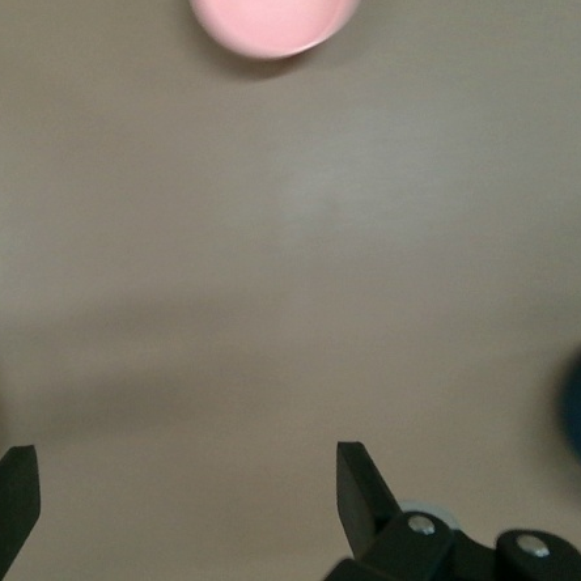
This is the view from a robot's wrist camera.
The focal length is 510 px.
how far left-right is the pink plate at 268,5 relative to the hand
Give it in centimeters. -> About 5.7 centimeters to the right.
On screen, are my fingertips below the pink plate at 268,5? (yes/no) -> Yes.
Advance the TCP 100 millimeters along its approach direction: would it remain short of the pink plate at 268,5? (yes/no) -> yes
